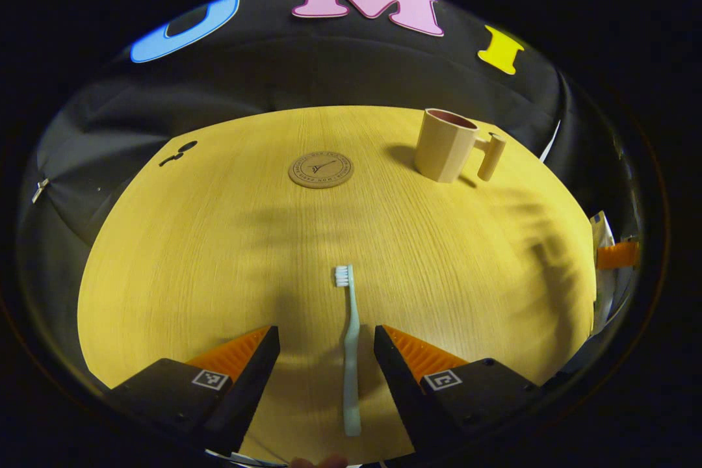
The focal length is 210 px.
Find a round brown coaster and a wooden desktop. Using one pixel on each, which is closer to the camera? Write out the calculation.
Round brown coaster: pixel (320, 169), depth ≈ 27.8 cm
Wooden desktop: pixel (205, 246), depth ≈ 20.7 cm
Compare the depths: 20.7 < 27.8
Answer: wooden desktop
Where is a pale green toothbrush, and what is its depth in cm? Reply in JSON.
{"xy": [350, 344], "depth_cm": 14.3}
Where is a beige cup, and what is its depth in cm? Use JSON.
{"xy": [445, 144], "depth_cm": 20.1}
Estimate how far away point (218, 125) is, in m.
0.439
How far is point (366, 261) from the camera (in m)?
0.193
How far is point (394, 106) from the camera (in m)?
0.457
